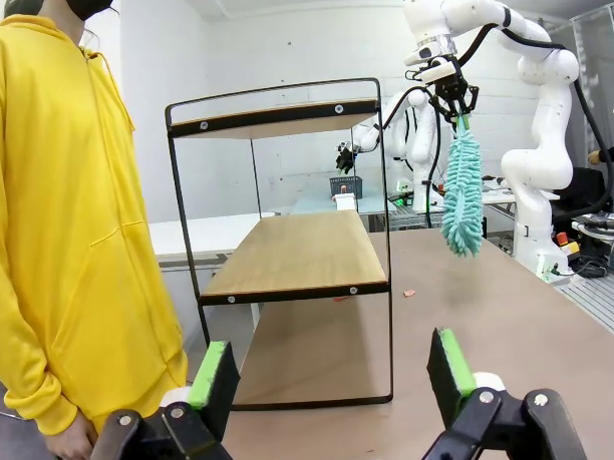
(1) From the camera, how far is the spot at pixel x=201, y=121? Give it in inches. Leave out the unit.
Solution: 13.0
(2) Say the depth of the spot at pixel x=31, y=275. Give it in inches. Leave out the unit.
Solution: 14.6
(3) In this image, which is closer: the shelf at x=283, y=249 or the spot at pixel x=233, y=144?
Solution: shelf at x=283, y=249
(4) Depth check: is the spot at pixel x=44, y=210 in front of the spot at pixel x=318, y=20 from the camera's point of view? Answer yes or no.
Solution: Yes
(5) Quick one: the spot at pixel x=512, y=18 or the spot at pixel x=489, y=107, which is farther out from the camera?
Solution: spot at pixel x=489, y=107
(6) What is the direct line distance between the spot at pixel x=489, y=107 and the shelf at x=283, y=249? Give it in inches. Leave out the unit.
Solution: 152.5
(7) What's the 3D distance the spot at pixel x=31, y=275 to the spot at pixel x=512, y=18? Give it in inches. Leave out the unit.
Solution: 41.1
